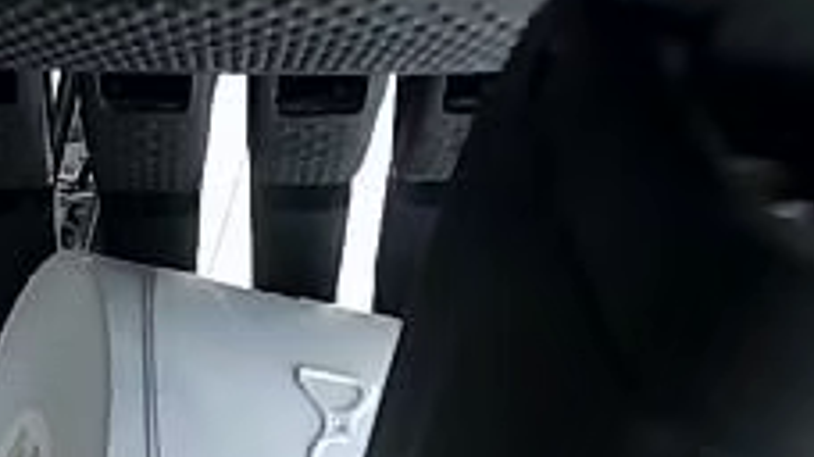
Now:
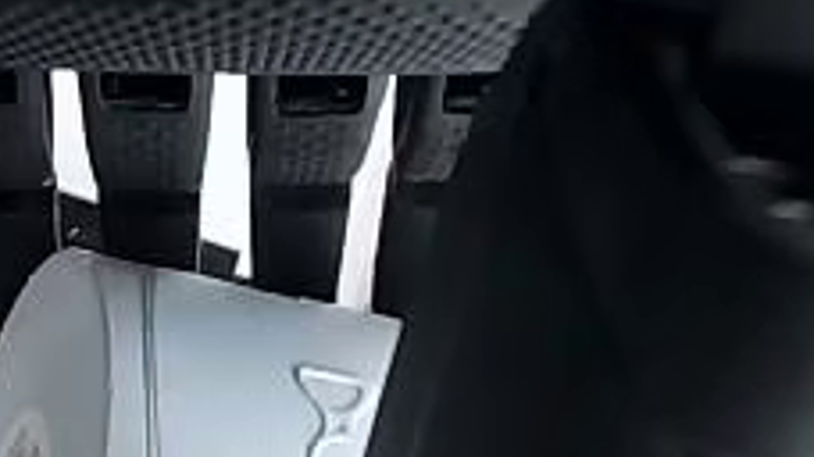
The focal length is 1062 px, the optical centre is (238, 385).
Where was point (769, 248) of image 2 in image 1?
on the gripper
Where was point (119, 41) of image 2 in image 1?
on the gripper
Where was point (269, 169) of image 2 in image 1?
on the gripper
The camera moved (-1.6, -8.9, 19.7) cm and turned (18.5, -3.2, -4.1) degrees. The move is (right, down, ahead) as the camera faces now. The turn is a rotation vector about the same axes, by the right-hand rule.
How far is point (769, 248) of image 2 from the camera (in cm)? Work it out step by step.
Match in image 1: it moves with the camera, so can't triangulate
Depth by eye ≈ 4.2 cm
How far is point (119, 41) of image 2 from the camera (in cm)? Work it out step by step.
Match in image 1: it moves with the camera, so can't triangulate
Depth by eye ≈ 8.0 cm
